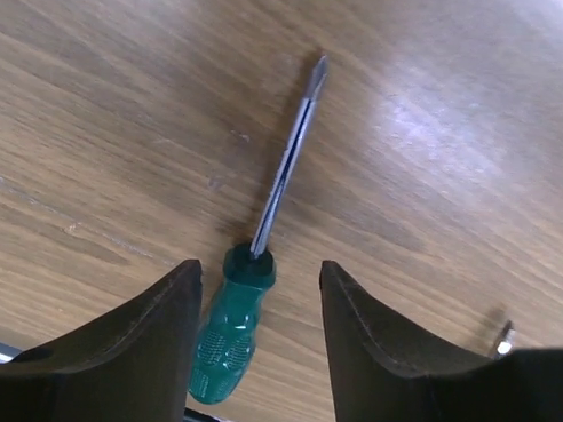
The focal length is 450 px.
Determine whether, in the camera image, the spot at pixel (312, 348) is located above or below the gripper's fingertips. Below.
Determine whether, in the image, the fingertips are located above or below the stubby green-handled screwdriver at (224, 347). Above.
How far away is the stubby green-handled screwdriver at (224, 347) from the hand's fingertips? Roughly 4.3 cm.
